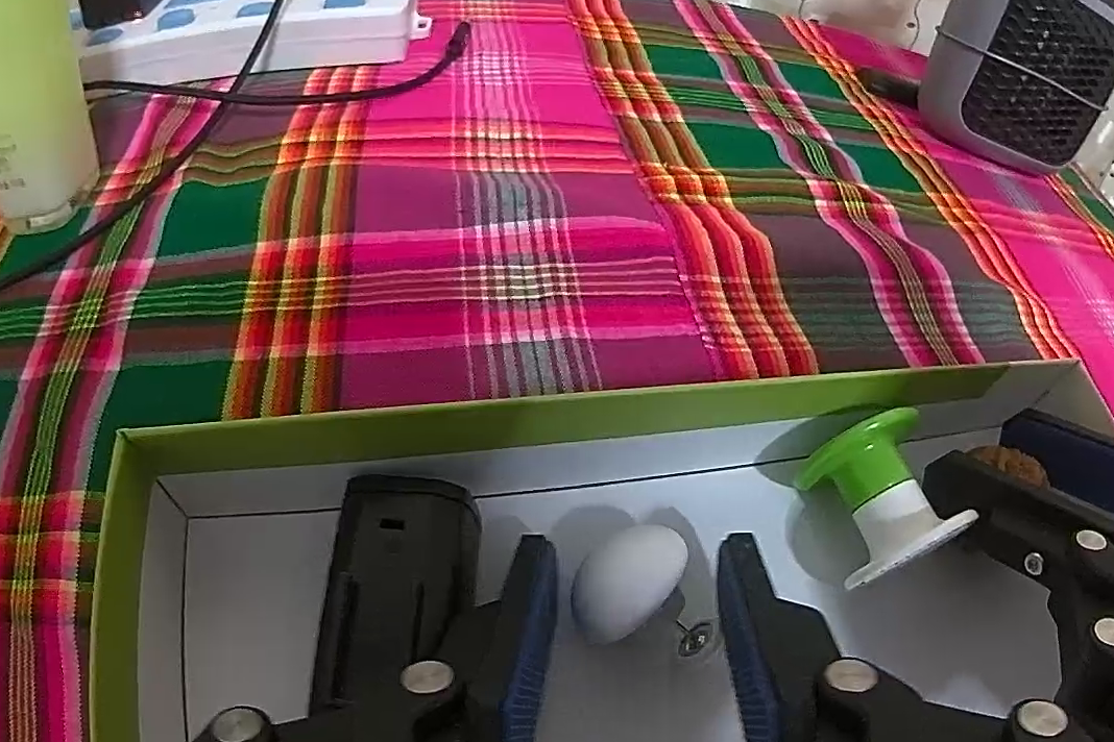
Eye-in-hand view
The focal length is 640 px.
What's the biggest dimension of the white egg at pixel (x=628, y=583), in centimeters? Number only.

2.5

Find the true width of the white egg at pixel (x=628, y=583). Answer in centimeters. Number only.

1.6

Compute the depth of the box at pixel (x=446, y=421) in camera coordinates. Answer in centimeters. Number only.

11.0

